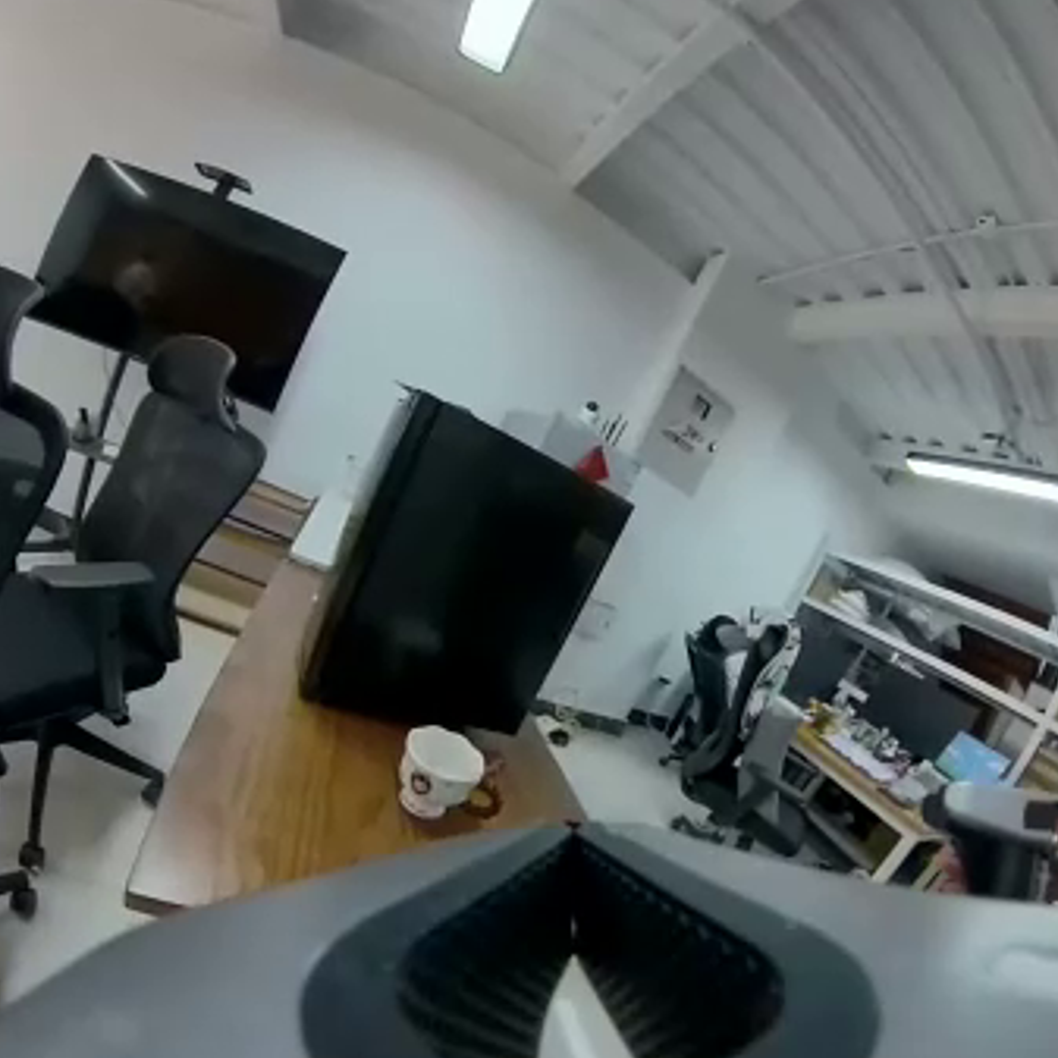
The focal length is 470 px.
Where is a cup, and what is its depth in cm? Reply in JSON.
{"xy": [444, 777], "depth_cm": 53.5}
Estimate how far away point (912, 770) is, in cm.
204.0
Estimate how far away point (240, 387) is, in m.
1.549
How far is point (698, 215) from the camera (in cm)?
205.8
